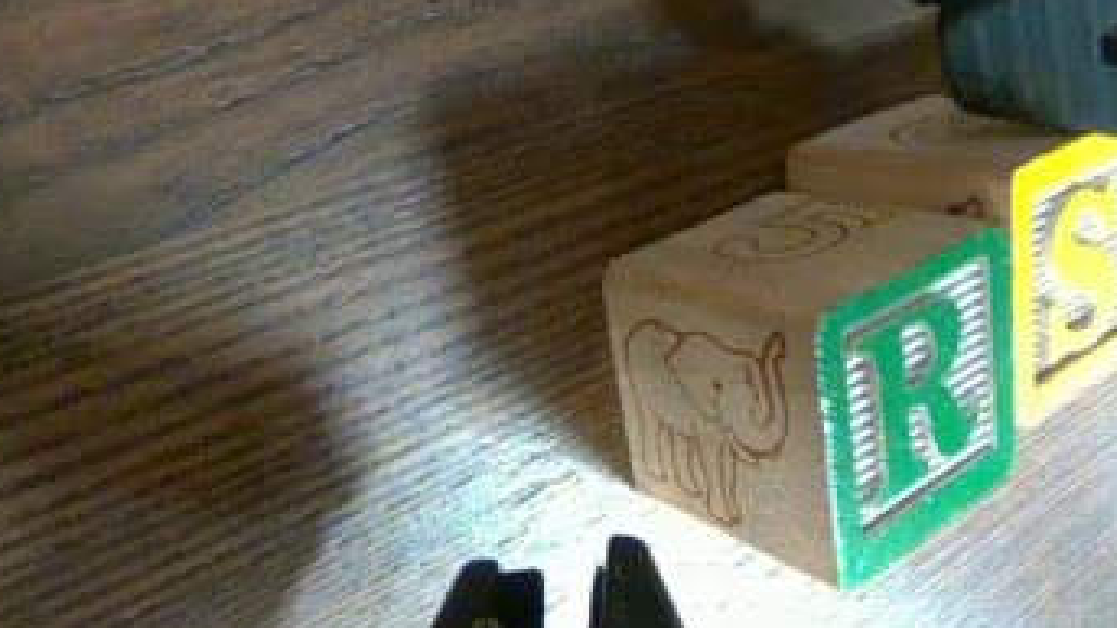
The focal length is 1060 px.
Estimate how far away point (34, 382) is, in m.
0.087
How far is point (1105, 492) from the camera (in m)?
0.196
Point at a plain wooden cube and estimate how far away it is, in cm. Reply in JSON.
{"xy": [809, 317], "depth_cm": 9.6}
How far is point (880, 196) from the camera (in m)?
0.120
